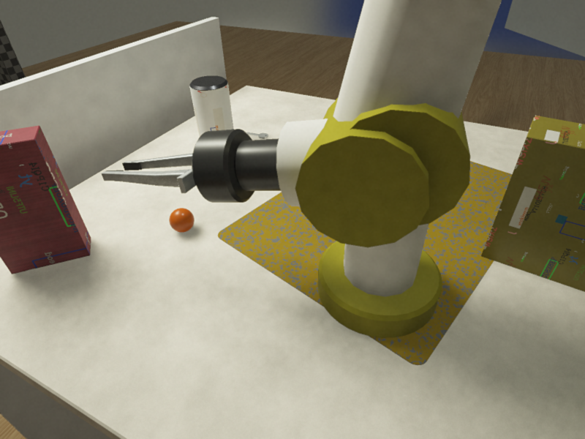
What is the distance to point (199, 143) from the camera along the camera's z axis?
0.362m

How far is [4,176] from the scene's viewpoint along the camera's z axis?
41.4cm

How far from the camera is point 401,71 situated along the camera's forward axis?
0.832ft

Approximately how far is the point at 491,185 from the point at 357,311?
1.212 feet

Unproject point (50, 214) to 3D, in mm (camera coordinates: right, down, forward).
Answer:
(-285, -6, 455)

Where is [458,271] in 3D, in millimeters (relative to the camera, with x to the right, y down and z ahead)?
(200, 63, 468)

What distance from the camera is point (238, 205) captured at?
586 millimetres

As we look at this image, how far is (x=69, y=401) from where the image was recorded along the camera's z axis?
1.162ft

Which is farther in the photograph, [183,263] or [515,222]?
[183,263]

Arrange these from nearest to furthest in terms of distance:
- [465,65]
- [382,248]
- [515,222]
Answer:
[465,65], [382,248], [515,222]

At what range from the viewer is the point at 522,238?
44.5cm

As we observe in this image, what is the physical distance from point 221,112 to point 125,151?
25.7 centimetres

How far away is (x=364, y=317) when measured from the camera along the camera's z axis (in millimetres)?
380

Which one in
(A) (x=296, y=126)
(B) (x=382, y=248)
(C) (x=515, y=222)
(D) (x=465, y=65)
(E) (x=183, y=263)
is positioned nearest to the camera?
(D) (x=465, y=65)

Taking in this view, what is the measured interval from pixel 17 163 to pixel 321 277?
347 millimetres

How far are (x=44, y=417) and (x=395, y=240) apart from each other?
86.3 cm

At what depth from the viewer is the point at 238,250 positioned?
0.507 m

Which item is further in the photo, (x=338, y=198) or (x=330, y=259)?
(x=330, y=259)

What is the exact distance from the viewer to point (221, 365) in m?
0.378

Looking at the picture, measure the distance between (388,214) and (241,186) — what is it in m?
0.143

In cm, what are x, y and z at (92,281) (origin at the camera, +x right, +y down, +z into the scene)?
(-24.4, 7.5, 47.1)

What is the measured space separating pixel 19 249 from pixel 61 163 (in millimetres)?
267

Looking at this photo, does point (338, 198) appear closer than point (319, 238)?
Yes
